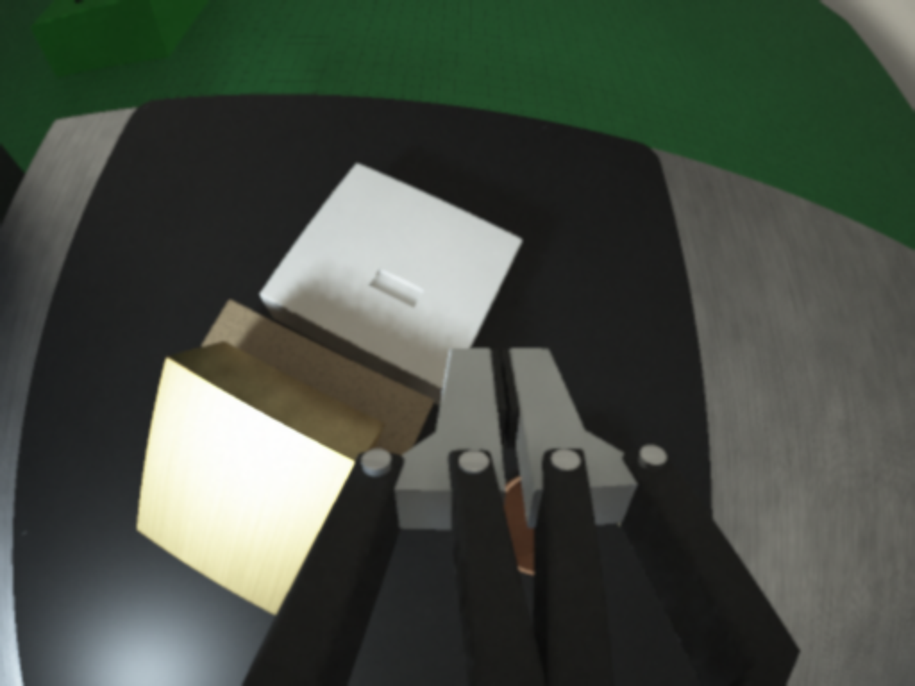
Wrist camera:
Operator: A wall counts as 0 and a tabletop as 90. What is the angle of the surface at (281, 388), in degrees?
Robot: 30
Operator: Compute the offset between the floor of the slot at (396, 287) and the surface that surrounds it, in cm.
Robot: 0.4
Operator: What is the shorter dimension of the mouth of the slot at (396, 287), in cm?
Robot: 1.1
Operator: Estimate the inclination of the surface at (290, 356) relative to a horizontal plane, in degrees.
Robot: 0
